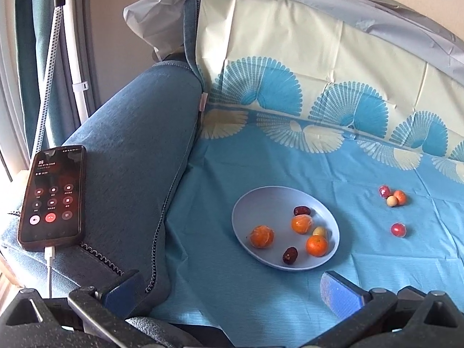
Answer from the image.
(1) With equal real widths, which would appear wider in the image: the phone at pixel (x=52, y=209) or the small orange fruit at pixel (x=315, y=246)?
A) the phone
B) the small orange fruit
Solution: A
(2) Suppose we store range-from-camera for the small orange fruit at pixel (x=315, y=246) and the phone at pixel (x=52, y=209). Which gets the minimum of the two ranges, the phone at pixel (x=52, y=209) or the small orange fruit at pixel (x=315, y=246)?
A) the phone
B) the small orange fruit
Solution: A
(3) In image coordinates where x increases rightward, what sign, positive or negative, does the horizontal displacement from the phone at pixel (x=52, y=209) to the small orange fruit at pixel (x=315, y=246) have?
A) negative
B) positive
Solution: B
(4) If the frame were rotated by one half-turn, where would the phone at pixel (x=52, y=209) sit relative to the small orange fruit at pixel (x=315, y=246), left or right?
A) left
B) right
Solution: B
